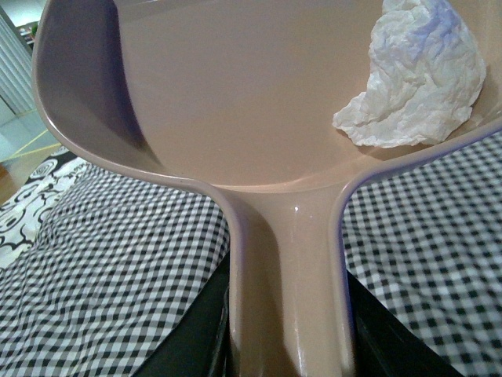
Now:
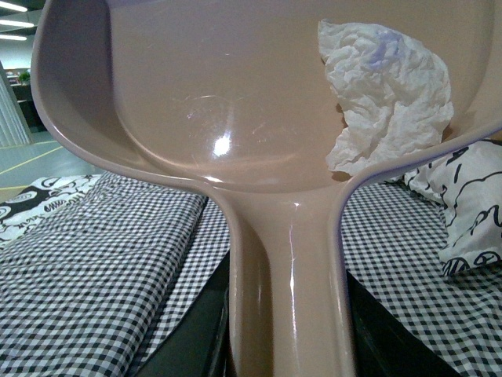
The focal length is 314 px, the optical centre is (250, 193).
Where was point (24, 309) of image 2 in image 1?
[93, 257]
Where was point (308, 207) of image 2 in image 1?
moved
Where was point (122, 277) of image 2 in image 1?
[184, 213]
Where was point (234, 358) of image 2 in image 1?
moved
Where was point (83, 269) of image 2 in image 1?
[141, 210]
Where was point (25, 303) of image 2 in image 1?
[92, 251]
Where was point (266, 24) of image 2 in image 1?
out of view
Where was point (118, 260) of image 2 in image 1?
[174, 195]
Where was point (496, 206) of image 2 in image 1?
out of view
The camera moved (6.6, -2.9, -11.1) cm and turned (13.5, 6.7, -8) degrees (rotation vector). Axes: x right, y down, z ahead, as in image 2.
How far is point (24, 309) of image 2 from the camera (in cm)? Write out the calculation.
Same point in image 1: (93, 257)
Lens distortion: small
Without the rotation = (93, 257) rotated by (-13.5, -6.7, 8) degrees = (15, 318)
Disparity in x = 15 - 24 = -9 px, too small to triangulate
Estimated depth ≈ 61.5 cm
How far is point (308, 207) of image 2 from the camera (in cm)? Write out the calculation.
Same point in image 1: it moved, so can't triangulate
Estimated depth ≈ 9.6 cm
